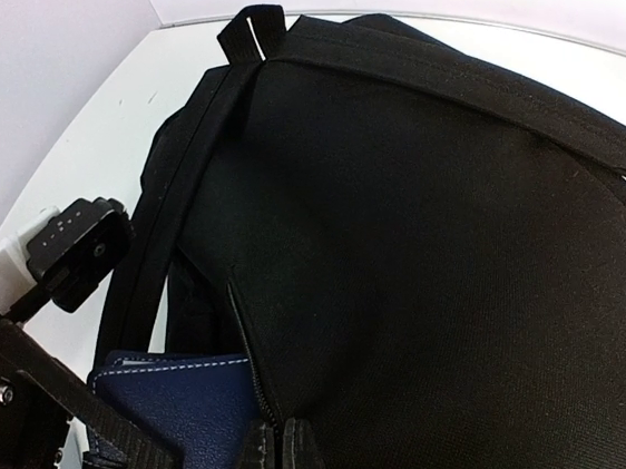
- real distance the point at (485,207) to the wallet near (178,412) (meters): 0.172
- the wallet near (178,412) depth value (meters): 0.113
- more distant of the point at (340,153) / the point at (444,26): point at (444,26)
